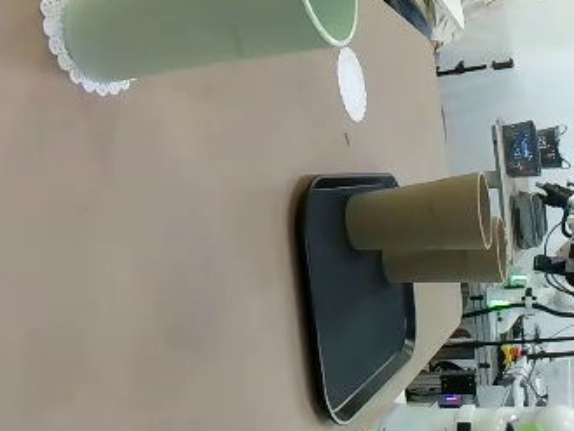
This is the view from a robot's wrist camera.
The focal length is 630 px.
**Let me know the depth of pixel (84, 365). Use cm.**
34.7 cm

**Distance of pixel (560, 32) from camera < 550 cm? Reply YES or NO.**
YES

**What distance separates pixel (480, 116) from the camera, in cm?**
361.9 cm

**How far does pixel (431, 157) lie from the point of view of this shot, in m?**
1.152 m

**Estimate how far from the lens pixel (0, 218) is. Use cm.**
30.3 cm

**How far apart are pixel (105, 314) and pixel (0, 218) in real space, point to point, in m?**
0.094 m

